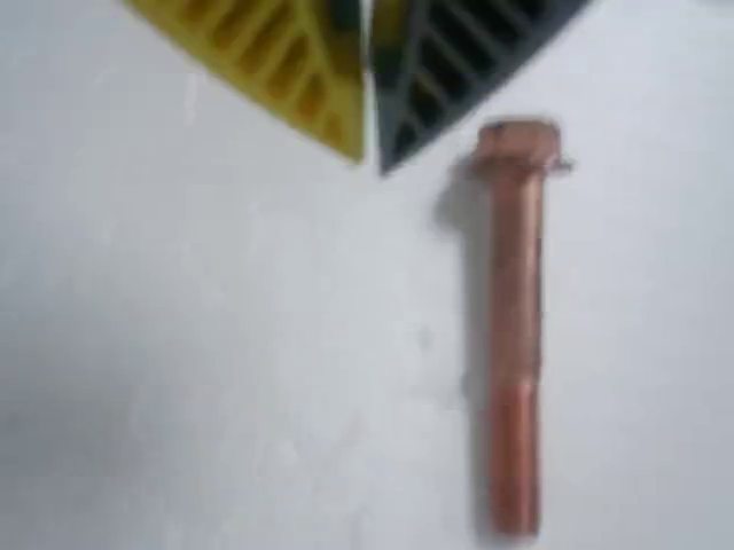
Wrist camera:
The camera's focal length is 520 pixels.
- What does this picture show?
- A copper-coloured bolt with a hex head lies on a white surface, below the tips of a yellow and a dark grey gripper finger.
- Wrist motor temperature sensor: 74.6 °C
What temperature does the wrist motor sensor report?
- 74.6 °C
- How far away from the viewer does the spot at pixel [209, 260] sit? Use a full sentence.
- From the lens, the spot at pixel [209, 260] is about 21.9 cm away.
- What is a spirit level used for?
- A spirit level is used to check whether a surface is perfectly horizontal or vertical.
- does the spot at pixel [273, 375] exceed 11 cm in distance from the camera
- Yes.
- please estimate depth for the spot at pixel [611, 364]
Use a full sentence.
- Judging by eye, the spot at pixel [611, 364] is 19.8 cm from the camera.
- Which is more close to camera, the spot at pixel [21, 107] or the bolt at [512, 343]? Use a full sentence.
- Measured from the camera, the closer of the spot at pixel [21, 107] and the bolt at [512, 343] is the bolt at [512, 343].
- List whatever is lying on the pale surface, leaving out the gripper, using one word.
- Bolt
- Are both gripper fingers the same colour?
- No, they differ.
